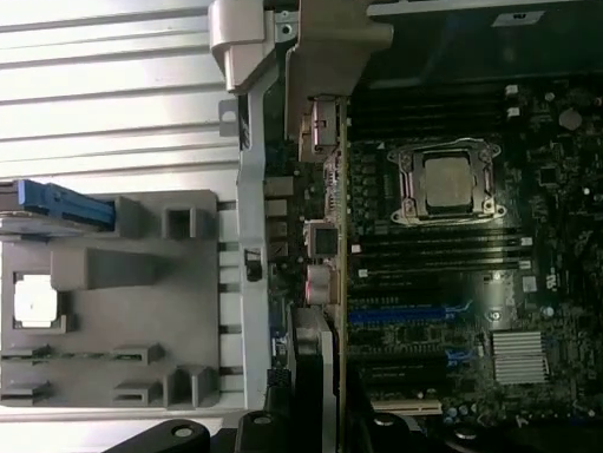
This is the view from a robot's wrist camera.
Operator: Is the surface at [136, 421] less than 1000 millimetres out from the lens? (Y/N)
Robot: Y
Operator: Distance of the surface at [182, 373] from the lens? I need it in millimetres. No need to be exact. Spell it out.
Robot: Four hundred twenty-two millimetres
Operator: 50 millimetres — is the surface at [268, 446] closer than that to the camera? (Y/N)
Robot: N
